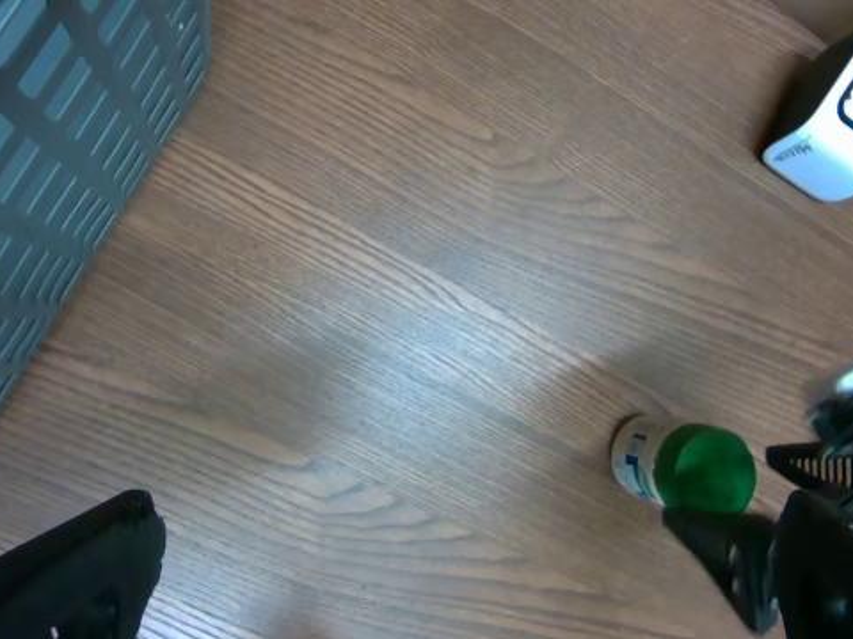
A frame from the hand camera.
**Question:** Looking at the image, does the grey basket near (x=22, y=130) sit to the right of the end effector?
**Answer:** no

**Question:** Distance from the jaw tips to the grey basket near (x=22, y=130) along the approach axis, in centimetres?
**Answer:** 13.6 centimetres

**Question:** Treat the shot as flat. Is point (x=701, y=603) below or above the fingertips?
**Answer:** below

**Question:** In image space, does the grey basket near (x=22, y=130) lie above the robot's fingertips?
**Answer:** yes

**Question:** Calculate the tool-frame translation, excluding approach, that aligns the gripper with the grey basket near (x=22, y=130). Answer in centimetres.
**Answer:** 14.5 centimetres to the left, 4.5 centimetres up

